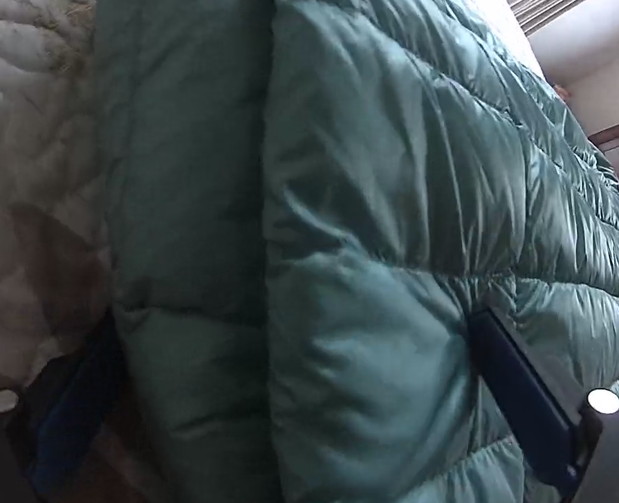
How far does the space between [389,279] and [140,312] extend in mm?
49

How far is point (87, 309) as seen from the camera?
10.1 cm

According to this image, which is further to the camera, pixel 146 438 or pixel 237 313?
pixel 146 438

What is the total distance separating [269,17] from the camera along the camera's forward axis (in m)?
0.077

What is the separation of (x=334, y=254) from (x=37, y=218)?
0.266 feet

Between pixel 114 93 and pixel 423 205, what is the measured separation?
0.070m

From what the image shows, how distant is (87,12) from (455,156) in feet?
0.422

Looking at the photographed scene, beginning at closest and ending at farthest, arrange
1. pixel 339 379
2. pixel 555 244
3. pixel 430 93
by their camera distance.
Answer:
pixel 339 379
pixel 430 93
pixel 555 244

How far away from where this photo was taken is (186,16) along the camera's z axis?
2.95 inches

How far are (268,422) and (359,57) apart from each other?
73mm

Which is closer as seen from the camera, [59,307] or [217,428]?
[217,428]

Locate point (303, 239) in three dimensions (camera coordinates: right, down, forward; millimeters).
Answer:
(-1, -2, 69)

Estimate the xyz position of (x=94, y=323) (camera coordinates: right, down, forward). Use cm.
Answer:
(-5.6, 2.0, 10.2)

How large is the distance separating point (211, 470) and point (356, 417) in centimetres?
3.1

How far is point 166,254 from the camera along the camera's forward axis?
76mm

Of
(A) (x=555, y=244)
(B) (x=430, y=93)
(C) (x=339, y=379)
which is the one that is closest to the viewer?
(C) (x=339, y=379)

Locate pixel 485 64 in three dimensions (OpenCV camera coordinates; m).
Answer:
(0.059, -0.061, 0.124)

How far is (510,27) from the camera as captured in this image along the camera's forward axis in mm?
630

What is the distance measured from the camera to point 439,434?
3.29 inches

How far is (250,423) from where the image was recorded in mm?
77

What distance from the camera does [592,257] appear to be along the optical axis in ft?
0.569

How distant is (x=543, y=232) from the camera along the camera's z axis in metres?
0.129

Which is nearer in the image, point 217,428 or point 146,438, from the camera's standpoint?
point 217,428
